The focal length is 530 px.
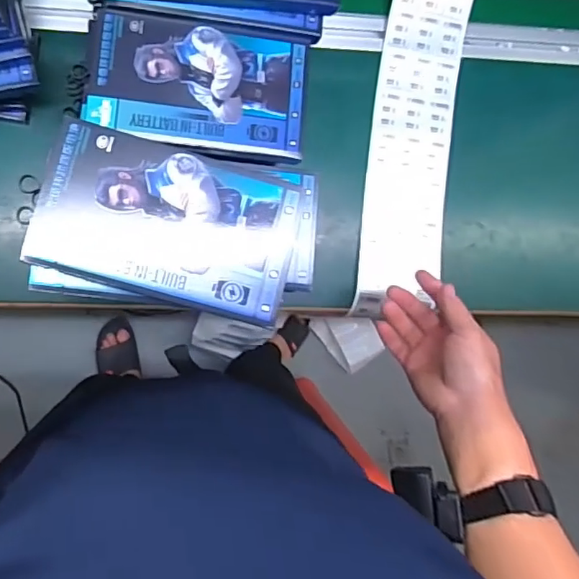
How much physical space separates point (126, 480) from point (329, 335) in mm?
1053

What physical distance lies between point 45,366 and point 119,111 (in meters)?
0.964

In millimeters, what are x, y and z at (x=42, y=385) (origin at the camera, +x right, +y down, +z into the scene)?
(-570, 213, 1152)

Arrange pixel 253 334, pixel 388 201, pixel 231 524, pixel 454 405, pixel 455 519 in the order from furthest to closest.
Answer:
pixel 253 334, pixel 388 201, pixel 454 405, pixel 455 519, pixel 231 524

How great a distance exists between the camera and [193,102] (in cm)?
37.1

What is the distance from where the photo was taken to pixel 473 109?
2.094 ft

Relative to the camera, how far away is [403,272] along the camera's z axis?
2.076 feet

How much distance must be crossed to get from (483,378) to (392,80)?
1.097ft

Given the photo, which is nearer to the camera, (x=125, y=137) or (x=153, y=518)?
(x=153, y=518)

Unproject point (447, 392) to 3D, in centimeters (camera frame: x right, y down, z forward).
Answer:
(12.2, 7.9, 51.1)

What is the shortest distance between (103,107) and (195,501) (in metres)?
0.258

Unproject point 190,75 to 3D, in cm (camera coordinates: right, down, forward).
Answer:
(-7.5, -16.0, 36.8)

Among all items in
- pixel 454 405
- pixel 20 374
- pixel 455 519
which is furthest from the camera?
pixel 20 374

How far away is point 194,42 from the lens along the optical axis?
1.211 ft

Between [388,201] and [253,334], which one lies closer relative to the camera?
[388,201]

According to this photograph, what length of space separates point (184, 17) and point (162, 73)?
0.160 ft

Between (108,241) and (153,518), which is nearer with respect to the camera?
(153,518)

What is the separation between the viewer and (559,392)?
1704 mm

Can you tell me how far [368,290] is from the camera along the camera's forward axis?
622mm

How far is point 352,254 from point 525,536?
287 millimetres

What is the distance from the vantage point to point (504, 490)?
0.458m

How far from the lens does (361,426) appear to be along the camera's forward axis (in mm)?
1411

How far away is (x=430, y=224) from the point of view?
0.646 metres
